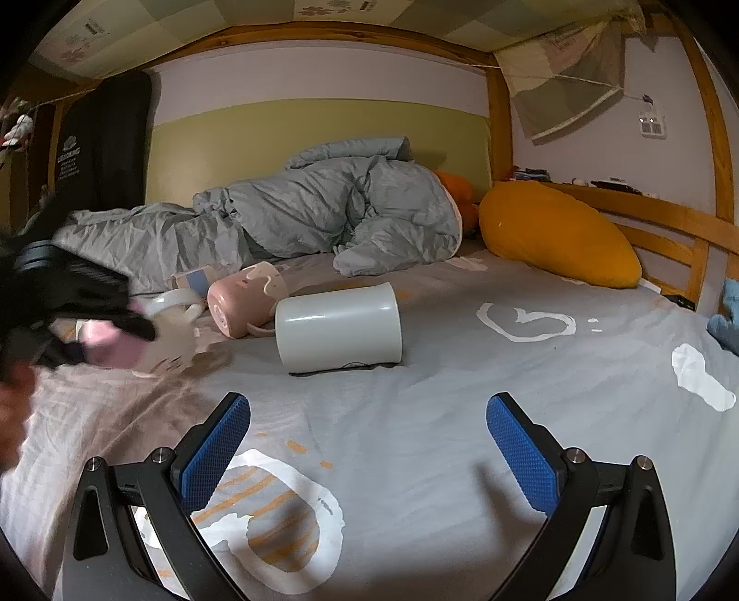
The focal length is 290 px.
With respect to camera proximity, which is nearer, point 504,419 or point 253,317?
point 504,419

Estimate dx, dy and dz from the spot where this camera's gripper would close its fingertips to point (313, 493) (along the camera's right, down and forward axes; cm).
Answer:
(-3.4, 7.4, 1.5)

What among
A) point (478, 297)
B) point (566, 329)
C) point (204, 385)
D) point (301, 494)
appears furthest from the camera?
point (478, 297)

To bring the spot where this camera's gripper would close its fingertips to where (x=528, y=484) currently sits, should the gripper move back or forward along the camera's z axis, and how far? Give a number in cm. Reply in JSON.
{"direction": "back", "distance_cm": 6.3}

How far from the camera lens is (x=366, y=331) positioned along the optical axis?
0.813 ft

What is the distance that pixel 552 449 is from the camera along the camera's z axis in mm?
65

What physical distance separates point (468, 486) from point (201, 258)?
64.0 centimetres

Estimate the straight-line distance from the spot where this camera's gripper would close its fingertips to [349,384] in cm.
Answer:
12.0

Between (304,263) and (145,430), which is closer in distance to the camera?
(145,430)

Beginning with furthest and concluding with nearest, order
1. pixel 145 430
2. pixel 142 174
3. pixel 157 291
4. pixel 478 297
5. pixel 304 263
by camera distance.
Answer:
pixel 142 174 > pixel 304 263 > pixel 157 291 > pixel 478 297 > pixel 145 430

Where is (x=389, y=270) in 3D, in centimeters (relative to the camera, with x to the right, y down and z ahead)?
(4.1, -8.4, 57.7)

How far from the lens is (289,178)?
2.208ft

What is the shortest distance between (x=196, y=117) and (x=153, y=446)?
1.091 m

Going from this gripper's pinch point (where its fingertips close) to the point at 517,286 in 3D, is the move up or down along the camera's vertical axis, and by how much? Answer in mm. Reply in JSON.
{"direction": "up", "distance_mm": 84}

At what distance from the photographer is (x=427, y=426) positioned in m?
0.194

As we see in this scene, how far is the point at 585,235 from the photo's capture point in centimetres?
48.7

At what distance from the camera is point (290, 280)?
536 mm

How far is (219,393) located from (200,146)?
981 millimetres

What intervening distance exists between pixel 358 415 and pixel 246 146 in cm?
100.9

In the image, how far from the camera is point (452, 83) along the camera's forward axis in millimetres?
901

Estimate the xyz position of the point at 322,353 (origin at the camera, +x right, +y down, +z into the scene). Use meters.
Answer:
(-0.042, 0.038, 0.251)

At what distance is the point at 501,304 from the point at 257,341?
345 millimetres

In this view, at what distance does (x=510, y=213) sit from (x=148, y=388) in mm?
812

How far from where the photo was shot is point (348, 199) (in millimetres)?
743

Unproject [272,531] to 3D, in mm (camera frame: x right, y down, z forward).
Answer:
(-54, 123, 117)

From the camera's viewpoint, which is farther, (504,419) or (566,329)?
(566,329)

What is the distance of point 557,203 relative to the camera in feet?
1.809
